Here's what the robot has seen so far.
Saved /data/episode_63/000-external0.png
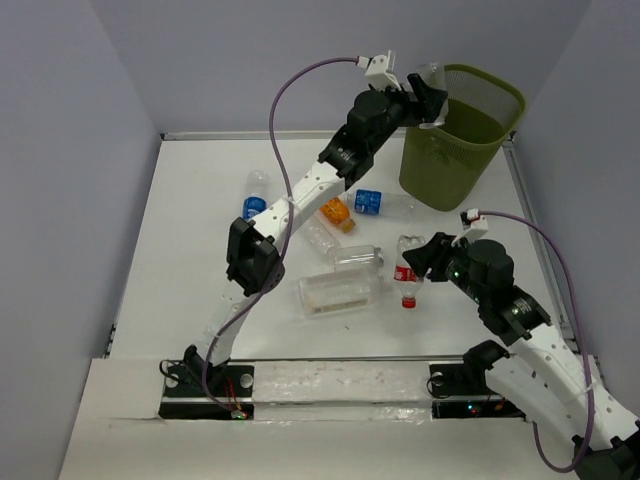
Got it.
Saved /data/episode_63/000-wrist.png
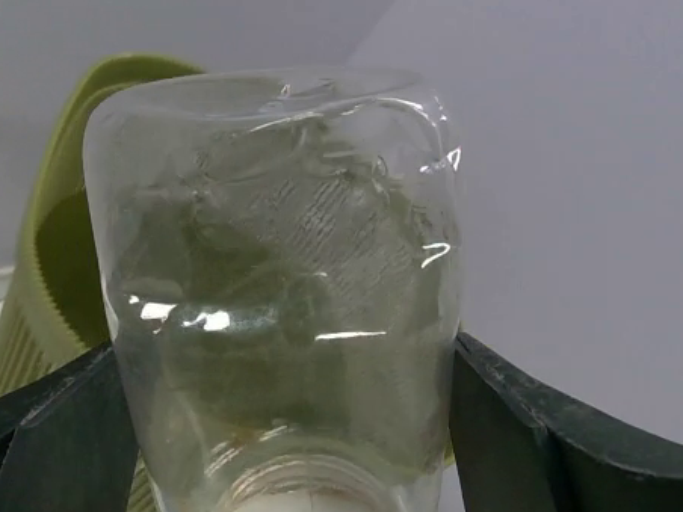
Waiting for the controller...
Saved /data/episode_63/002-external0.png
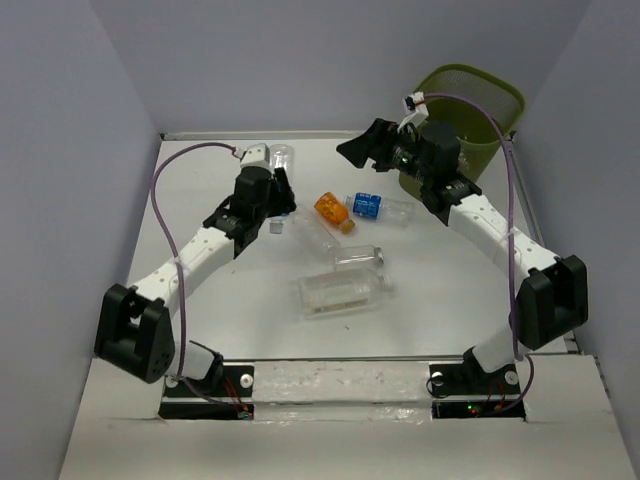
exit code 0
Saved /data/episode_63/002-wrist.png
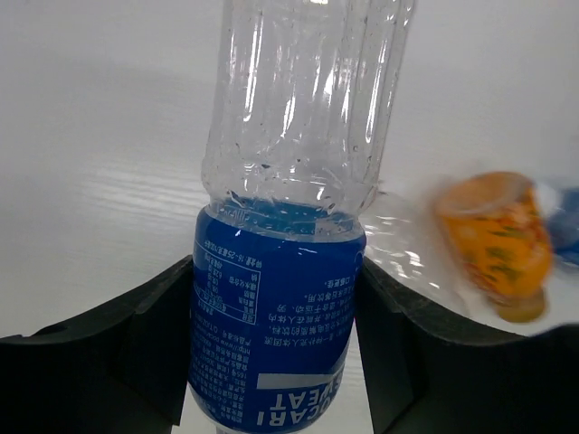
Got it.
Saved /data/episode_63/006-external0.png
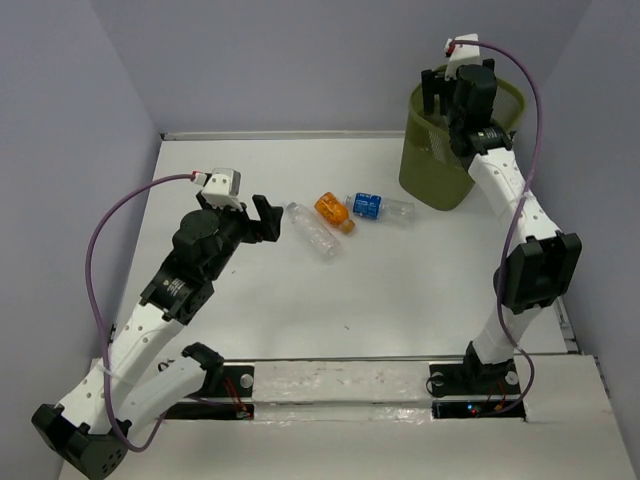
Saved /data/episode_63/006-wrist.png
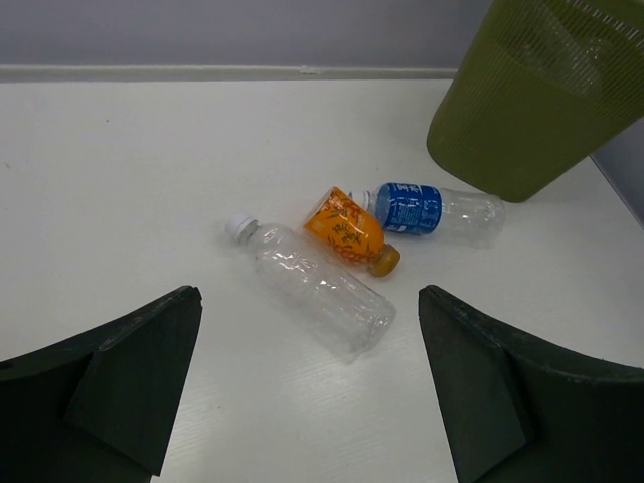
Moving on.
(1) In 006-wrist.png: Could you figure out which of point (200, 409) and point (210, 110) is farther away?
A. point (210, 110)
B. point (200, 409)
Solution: A.
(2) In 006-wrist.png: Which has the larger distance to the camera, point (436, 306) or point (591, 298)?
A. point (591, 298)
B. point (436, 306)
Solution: A.
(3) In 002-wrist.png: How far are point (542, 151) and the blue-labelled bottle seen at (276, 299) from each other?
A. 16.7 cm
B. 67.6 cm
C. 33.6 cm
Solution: C.
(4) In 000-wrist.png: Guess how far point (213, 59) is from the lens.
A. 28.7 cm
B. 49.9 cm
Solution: B.
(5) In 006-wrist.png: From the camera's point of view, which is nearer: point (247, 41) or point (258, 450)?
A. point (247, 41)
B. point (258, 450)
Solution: B.
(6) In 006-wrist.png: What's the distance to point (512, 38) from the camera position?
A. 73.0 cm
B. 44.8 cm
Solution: B.
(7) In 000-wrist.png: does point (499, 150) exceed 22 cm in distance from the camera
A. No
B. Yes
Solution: B.
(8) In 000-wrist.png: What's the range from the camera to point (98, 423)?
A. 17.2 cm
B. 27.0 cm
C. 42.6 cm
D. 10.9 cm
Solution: D.
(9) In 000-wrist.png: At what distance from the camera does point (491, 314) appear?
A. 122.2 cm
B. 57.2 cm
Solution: B.
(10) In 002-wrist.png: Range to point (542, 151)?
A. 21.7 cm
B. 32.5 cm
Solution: B.
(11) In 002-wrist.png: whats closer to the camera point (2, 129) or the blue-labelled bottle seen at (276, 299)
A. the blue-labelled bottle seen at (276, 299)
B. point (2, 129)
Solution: A.
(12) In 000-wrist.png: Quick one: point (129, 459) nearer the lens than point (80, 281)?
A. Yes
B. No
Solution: A.
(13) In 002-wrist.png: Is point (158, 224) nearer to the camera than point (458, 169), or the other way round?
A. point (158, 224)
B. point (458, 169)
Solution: A.
